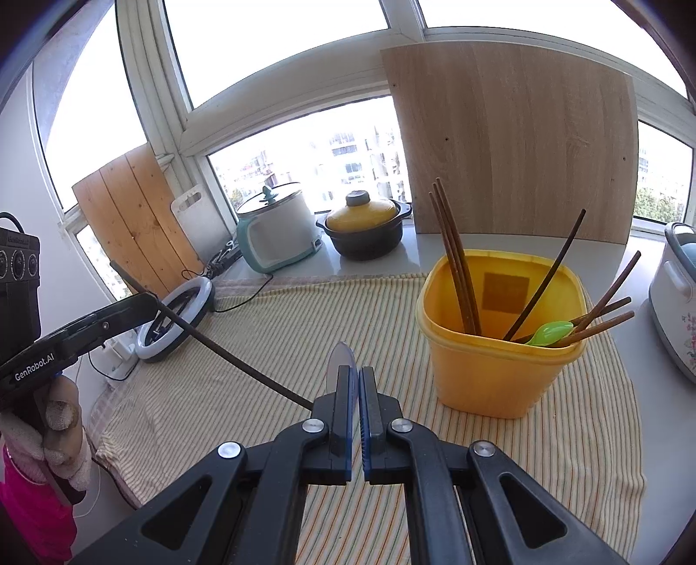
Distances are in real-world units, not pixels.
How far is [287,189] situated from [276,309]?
0.949ft

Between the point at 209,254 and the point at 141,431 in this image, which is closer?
the point at 141,431

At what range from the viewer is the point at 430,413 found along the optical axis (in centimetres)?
27.1

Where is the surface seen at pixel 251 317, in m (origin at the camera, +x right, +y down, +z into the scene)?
(-0.186, 0.028, 0.483)

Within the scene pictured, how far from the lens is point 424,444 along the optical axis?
68 mm

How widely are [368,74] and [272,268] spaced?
475 mm

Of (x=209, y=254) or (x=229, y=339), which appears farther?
(x=209, y=254)

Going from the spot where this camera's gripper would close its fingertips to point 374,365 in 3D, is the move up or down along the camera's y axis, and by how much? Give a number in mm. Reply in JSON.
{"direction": "down", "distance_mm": 46}

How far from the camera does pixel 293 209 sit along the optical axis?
0.54 m

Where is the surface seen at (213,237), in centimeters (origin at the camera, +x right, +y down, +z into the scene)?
(-44.0, -20.8, 76.8)

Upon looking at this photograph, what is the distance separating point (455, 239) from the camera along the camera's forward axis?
0.755 ft

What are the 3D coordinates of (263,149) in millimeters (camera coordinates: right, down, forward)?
(-244, -431, 637)

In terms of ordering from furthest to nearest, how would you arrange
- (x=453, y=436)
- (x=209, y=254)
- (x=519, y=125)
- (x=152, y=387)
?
(x=209, y=254), (x=152, y=387), (x=519, y=125), (x=453, y=436)

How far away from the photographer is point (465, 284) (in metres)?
0.24

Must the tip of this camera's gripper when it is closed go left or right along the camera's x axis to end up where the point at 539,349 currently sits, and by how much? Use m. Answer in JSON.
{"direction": "right", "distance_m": 0.123}

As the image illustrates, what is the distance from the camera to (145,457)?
0.931 ft

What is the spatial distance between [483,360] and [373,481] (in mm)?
141

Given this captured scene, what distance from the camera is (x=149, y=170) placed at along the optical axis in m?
0.52

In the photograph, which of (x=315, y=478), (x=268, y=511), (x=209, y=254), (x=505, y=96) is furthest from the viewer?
(x=209, y=254)

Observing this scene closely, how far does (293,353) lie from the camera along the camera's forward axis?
1.284ft

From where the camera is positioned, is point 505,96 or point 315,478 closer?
point 315,478

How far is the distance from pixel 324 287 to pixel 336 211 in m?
0.16

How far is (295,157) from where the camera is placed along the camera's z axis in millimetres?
637

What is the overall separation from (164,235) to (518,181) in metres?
0.87

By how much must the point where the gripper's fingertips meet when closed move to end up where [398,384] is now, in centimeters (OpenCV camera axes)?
(5.8, 6.3, 18.2)

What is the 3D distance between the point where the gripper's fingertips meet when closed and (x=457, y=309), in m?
0.17

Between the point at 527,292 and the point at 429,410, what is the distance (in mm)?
167
